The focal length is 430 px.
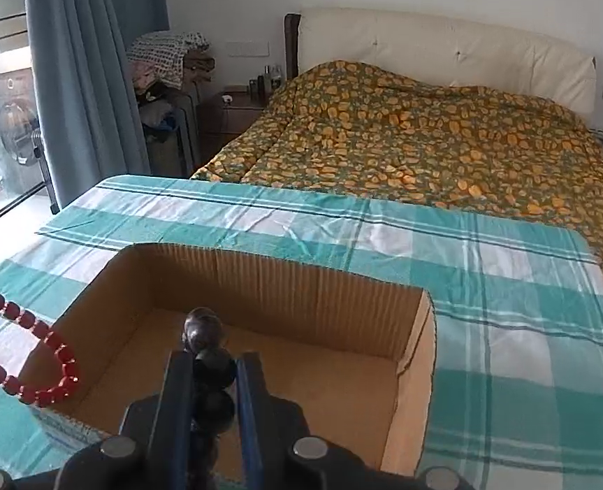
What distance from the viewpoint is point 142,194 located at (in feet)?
2.327

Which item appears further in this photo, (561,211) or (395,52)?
(395,52)

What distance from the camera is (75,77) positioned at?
59.73 inches

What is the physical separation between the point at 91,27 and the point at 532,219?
1.852 meters

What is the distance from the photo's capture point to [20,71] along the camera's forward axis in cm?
203.8

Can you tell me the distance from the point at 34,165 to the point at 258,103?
140.8cm

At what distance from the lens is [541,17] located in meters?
1.829

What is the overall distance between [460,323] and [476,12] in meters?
2.136

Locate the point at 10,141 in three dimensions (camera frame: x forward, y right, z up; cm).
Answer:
(212.3, -173.7, 65.3)

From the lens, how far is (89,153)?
5.521 feet

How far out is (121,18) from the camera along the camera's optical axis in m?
2.005

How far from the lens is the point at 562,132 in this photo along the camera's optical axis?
175.9 centimetres

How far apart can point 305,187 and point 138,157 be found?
1015 millimetres

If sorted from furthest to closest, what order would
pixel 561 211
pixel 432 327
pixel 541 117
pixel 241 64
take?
pixel 241 64, pixel 541 117, pixel 561 211, pixel 432 327

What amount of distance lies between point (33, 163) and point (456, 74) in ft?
7.890

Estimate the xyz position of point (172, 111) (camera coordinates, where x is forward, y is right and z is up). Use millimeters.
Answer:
(2190, -685, 736)

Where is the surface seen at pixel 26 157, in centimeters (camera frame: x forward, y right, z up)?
(214.8, -162.1, 54.1)

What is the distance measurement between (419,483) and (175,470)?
1.78 inches

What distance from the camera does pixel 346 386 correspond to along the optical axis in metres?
0.373

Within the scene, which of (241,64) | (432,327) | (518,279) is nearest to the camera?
(432,327)

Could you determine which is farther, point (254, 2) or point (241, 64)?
point (241, 64)

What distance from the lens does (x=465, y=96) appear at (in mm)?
1909

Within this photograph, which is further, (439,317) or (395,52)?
(395,52)
